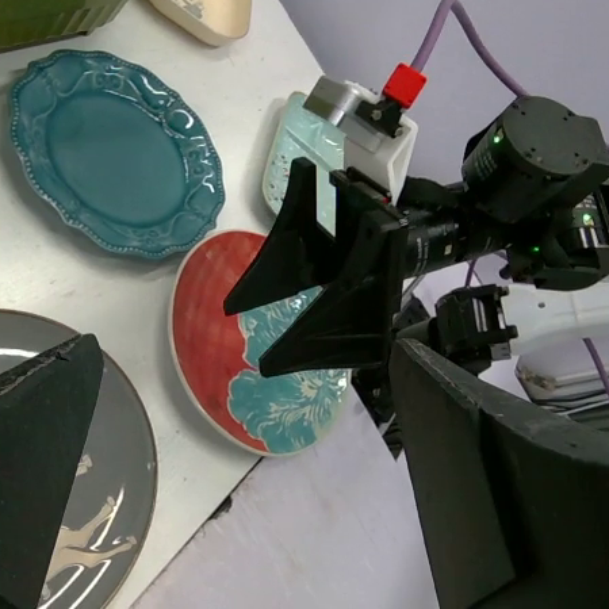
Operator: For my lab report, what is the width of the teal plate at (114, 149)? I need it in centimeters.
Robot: About 20 cm.
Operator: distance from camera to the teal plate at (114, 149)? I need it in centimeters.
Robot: It's 48 cm away.
